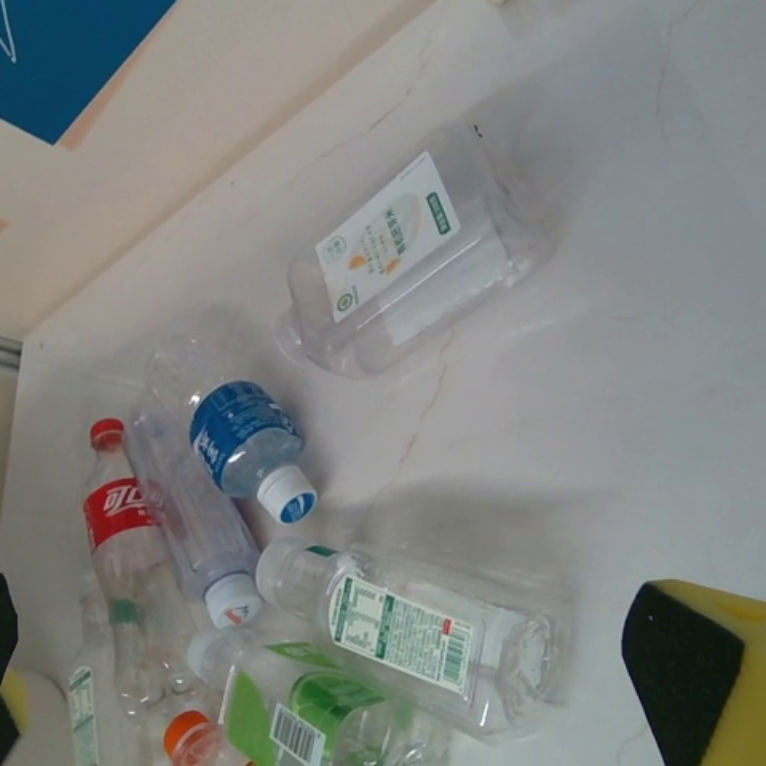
the blue-labelled bottle located at 243,438 depth (cm) = 37.8
measured depth of the green-white label located at 382,626 (cm) = 26.9
the green-white label located at 382,626_width (cm) = 2.9
